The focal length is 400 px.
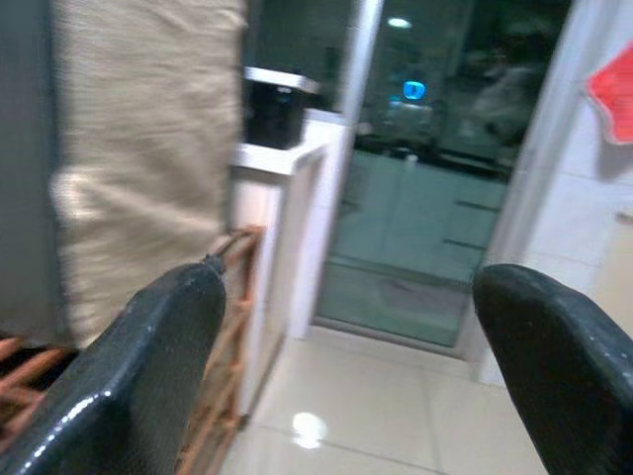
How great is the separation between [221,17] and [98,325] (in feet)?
1.197

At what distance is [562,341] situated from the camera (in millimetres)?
69

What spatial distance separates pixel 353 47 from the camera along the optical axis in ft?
3.618

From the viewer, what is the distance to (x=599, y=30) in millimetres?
1002

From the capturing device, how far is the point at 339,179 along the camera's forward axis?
1227 mm

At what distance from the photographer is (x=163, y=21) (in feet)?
1.167

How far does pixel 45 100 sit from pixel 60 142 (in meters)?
0.028

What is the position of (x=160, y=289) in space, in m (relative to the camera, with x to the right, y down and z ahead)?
(-0.031, 0.010, 0.077)

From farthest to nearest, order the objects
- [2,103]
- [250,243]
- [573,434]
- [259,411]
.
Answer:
[259,411] → [250,243] → [2,103] → [573,434]

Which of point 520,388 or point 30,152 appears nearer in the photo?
point 520,388

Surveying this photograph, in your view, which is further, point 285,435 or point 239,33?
point 285,435

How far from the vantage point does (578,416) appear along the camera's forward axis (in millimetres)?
65

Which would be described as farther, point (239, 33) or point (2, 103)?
point (239, 33)

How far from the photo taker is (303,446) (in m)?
1.027

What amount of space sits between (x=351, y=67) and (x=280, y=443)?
1.024 m

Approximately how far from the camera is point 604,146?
1.027 meters

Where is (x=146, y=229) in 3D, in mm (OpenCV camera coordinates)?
(-169, -8, 391)

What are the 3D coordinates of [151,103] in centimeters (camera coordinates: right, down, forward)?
(-15.1, -12.1, 36.0)

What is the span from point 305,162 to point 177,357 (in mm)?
838

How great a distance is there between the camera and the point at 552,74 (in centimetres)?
110.7

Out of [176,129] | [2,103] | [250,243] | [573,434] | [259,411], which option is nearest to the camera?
[573,434]

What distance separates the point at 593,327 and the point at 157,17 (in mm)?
395

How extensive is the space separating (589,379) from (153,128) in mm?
384
